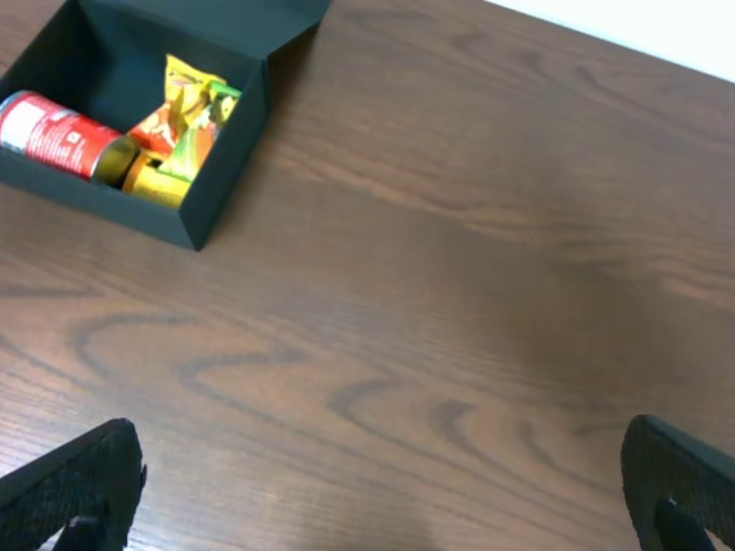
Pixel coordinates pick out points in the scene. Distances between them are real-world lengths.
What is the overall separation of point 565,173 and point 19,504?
59.4cm

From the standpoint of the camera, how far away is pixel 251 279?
47.3cm

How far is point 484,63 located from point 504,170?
6.23 inches

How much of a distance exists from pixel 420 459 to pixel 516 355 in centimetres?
13.7

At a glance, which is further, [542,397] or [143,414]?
[542,397]

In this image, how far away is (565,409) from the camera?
0.467 metres

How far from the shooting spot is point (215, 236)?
0.484 meters

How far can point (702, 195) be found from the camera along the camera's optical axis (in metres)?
0.588

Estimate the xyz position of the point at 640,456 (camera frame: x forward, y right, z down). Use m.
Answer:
(0.087, 0.048, 0.032)

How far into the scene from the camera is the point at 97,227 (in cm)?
47.0

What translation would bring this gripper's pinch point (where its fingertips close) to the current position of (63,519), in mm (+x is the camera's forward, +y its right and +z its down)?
(-18, -48, 3)

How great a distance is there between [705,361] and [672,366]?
3.9 cm

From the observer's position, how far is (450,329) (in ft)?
1.580

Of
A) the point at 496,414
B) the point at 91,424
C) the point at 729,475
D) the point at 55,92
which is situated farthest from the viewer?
the point at 55,92

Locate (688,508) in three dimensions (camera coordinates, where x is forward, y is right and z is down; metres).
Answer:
(0.073, 0.048, 0.035)

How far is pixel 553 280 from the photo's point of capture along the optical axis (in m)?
0.516

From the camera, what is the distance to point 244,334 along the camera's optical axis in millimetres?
453

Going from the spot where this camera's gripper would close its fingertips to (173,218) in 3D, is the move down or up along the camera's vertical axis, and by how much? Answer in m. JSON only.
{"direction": "up", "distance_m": 0.082}

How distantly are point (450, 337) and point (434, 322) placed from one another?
0.022 metres

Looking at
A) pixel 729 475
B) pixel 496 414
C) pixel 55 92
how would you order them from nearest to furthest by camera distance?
pixel 729 475
pixel 496 414
pixel 55 92

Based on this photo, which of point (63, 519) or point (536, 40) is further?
point (536, 40)

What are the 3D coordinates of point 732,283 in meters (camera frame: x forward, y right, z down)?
(0.546, 0.409, 0.010)

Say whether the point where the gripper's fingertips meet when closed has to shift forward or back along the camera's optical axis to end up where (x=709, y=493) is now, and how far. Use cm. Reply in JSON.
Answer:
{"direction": "back", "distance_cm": 2.6}

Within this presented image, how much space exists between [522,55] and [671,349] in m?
0.397

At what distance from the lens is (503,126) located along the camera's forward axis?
0.583 m

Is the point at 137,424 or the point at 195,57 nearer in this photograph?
the point at 137,424

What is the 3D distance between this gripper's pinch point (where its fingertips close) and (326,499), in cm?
35.3
